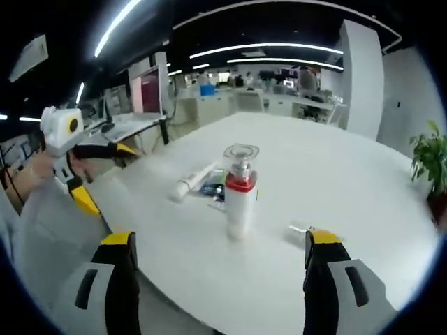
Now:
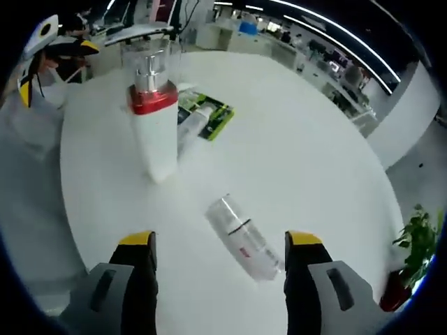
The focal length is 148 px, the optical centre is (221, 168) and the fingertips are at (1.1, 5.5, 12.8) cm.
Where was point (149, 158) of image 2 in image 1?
[246, 221]
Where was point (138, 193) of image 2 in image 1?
[230, 252]
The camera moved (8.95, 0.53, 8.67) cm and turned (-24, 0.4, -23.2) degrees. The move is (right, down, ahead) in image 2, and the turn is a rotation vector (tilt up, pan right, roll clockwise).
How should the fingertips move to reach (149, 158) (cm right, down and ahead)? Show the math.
In image 1: (246, 221)
Lens distortion: small
Corrected for the turn = (246, 221) rotated by (24, -0.4, 23.2) degrees = (234, 163)
Disparity in x = 234 - 149 = 85 px
Pixels from centre = 234 - 221 = 13 px
Depth = (focal length · move right - pixels from centre · move ahead) / disparity = (148 · 8.95 - 13 · 8.67) / 85 = (1324.6 - 112.71) / 85 = 1211.89 / 85 = 14.3 cm
Right of the camera ≈ -7.6 cm
Down from the camera ≈ -1.1 cm
Offset = (right, down, depth) - fingertips = (-7.6, -1.1, 14.3) - (1.1, 5.5, 12.8) = (-8.7, -6.6, 1.5) cm
Would the fingertips close on that exact spot? no
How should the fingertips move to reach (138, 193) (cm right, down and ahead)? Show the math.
In image 1: (230, 252)
Lens distortion: too large to triangulate
Depth by eye ≈ 17.3 cm
Right of the camera ≈ -10.9 cm
Down from the camera ≈ 3.4 cm
Offset = (right, down, depth) - fingertips = (-10.9, 3.4, 17.3) - (1.1, 5.5, 12.8) = (-12.0, -2.1, 4.5) cm
Would the fingertips close on that exact spot? no
